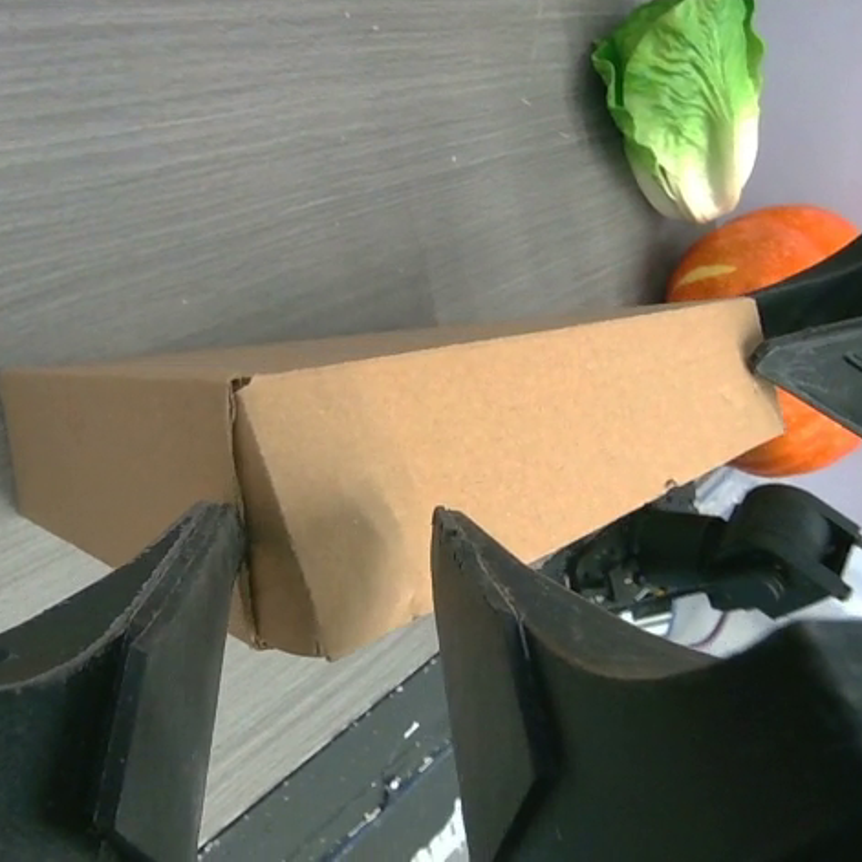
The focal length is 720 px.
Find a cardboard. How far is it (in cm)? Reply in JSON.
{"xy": [546, 431], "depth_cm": 20.5}
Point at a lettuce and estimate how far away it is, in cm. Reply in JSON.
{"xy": [679, 66], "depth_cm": 51.2}
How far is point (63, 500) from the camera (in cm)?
24.8
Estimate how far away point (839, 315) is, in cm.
33.3
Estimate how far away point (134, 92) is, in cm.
32.3
